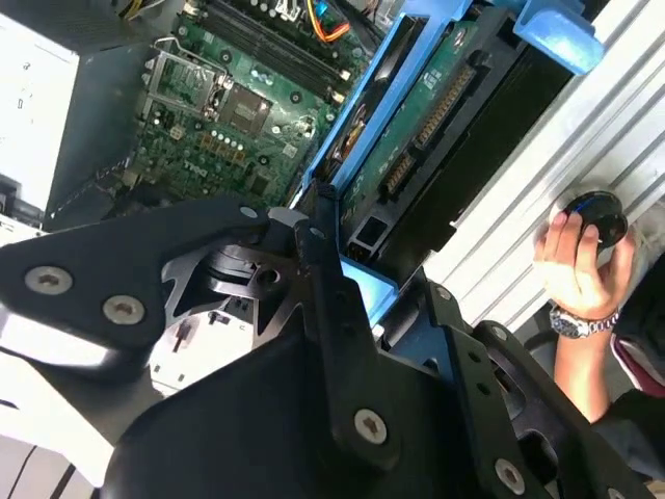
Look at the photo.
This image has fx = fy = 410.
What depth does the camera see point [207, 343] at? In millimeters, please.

614 millimeters from the camera.

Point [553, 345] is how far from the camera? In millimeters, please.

Roughly 646 millimeters.

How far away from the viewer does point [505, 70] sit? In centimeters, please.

10.7 centimeters.

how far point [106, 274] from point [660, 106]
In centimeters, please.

That's roughly 52.9 centimeters.

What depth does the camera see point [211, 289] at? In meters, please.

The depth is 0.107 meters.

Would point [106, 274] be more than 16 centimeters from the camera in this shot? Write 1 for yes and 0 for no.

0

